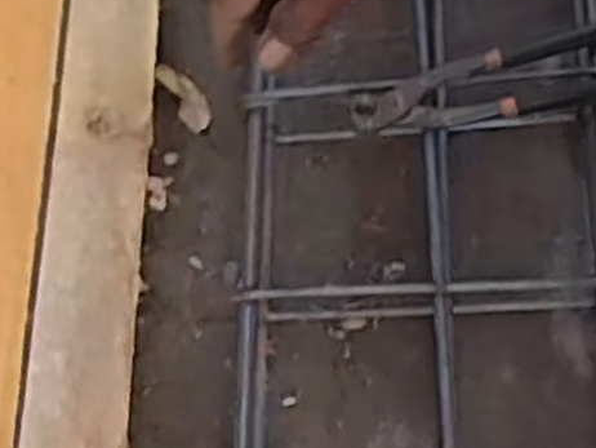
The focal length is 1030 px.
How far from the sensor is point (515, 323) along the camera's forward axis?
68.1cm

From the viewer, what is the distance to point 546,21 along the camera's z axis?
2.595 ft

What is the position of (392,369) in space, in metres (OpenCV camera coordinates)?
(0.063, 0.097, 0.687)

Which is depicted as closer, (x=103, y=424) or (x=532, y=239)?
(x=103, y=424)

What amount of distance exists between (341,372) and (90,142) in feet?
0.732

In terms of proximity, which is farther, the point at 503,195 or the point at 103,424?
the point at 503,195

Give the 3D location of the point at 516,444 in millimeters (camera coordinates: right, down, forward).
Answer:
(140, 141, 655)

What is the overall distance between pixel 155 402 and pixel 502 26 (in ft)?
1.263

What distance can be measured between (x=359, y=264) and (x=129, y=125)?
0.636ft

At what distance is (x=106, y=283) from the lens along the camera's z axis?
0.581 meters

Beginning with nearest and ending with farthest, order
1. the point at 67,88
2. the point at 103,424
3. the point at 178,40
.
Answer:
the point at 103,424 < the point at 67,88 < the point at 178,40

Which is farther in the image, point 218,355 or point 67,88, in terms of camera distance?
point 218,355

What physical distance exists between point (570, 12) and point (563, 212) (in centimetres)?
17.7

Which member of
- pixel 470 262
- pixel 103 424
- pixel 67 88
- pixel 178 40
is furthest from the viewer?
pixel 178 40

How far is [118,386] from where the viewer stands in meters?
0.570

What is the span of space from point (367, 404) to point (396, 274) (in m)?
0.096

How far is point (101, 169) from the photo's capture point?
61.3 cm

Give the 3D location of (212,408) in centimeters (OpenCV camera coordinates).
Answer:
(-5.6, 12.1, 68.4)

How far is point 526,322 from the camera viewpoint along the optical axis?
68.1 centimetres

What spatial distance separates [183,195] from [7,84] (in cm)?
15.7

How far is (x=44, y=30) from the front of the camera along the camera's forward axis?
0.647m

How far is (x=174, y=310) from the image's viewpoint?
2.324 feet

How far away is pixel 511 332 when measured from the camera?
0.682 m
